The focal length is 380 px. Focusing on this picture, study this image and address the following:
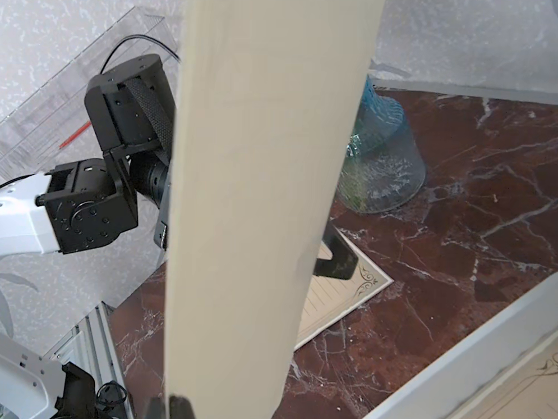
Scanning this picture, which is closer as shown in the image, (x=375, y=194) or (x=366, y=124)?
(x=366, y=124)

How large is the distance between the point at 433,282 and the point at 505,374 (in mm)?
117

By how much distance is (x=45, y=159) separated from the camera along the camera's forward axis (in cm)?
61.9

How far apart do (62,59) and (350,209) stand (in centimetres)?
54.4

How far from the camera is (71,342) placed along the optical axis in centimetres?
72.8

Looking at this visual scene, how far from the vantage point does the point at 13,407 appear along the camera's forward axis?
0.386 meters

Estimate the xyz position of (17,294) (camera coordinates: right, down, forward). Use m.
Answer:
(-0.531, 0.166, 0.668)

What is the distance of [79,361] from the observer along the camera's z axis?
677mm

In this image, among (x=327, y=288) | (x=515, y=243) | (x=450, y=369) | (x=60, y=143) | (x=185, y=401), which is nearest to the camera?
(x=185, y=401)

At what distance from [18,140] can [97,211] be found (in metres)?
0.444

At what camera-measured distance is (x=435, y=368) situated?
0.395m

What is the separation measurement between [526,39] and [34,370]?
77.0 centimetres

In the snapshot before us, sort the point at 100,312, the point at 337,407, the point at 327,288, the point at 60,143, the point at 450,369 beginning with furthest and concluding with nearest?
the point at 100,312
the point at 60,143
the point at 327,288
the point at 337,407
the point at 450,369

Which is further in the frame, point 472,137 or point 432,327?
point 472,137

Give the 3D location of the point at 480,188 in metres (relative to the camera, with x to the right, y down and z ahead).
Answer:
(0.243, -0.027, 0.582)

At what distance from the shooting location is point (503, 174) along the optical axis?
1.913 feet

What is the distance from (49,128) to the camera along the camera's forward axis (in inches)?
23.85

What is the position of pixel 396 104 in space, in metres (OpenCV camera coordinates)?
(0.148, -0.134, 0.581)

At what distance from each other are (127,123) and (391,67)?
669mm

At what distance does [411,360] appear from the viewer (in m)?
0.472

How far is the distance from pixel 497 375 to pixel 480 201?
0.714 ft

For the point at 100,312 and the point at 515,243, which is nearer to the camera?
the point at 515,243

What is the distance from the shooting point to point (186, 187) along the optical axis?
0.237ft
